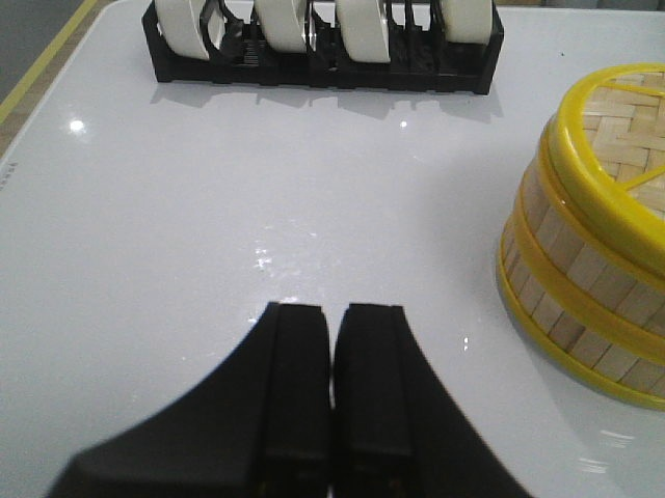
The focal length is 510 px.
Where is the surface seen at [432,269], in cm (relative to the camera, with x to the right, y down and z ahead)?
(8.6, 3.7, 44.1)

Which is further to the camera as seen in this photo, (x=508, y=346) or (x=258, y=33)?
(x=258, y=33)

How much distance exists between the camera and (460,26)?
574 millimetres

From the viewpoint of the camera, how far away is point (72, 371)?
37.4cm

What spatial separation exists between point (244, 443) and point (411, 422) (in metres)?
0.026

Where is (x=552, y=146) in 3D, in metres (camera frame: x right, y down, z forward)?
(0.146, -0.053, 0.341)

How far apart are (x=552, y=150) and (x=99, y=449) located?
13.17 inches

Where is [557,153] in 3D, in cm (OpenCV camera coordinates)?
(14.5, -4.7, 33.2)

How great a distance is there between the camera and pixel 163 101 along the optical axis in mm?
597

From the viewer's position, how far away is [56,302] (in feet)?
1.354

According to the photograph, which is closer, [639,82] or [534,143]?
[639,82]

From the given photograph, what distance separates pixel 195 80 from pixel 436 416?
60.6cm

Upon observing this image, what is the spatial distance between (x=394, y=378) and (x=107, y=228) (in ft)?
1.419

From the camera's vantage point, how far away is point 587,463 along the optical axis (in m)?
0.337

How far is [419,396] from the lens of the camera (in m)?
0.087

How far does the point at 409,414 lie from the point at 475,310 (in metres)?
0.349

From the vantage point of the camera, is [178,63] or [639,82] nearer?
[639,82]

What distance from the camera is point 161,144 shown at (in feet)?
1.787

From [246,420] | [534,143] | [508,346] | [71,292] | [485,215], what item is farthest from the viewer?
[534,143]

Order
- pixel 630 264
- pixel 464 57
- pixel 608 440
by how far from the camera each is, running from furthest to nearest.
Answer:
pixel 464 57 > pixel 608 440 > pixel 630 264

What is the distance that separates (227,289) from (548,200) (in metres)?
0.255

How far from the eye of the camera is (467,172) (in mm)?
524

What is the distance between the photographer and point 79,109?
1.913 ft
